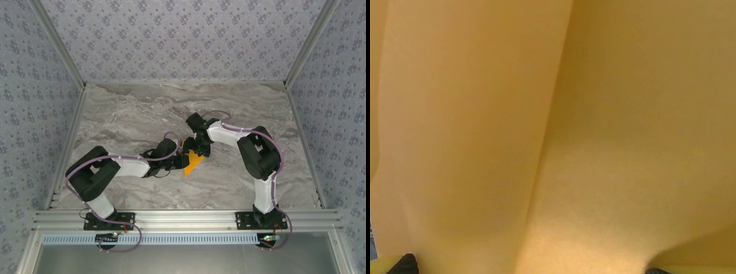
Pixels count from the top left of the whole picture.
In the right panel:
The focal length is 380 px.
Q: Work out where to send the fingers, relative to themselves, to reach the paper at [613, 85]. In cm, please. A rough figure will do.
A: 1 cm right / 5 cm up / 0 cm back
